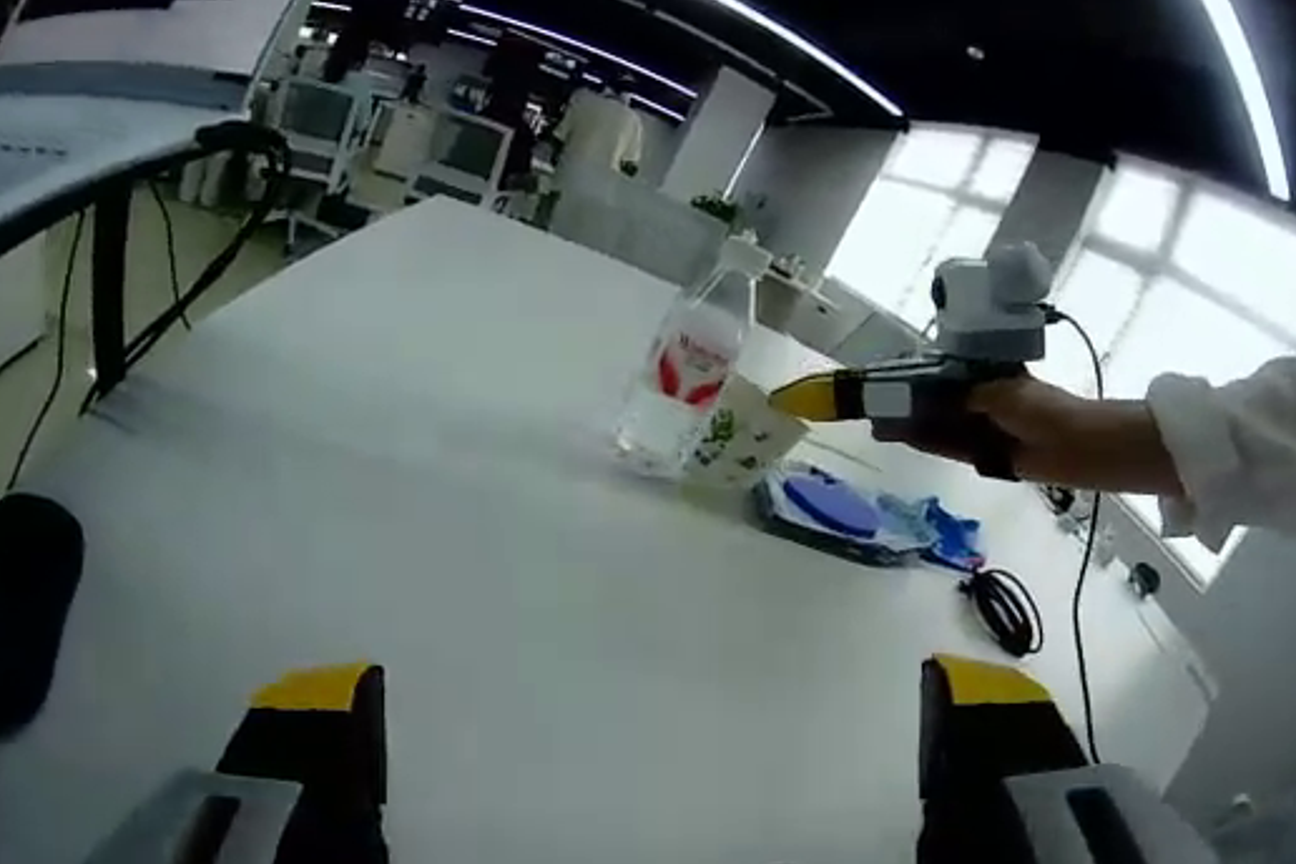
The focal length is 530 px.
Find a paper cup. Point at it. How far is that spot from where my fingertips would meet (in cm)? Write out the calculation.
Where the fingertips would meet: pixel (643, 642), depth ≈ 12.4 cm
Paper cup: pixel (747, 440), depth ≈ 36.5 cm
Ahead = object depth - fingertip depth = 36.5 - 12.4 = 24.1 cm
Right of the fingertips ≈ 6.7 cm
Down from the fingertips ≈ -4.8 cm
Distance = √(ahead² + right² + down²) = √(24.1² + 6.7² + (-4.8)²) = 25.5 cm
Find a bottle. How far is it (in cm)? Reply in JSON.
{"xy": [702, 335], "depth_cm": 32.8}
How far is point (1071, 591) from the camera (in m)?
0.661
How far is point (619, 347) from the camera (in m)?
0.591
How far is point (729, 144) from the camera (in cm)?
548.8
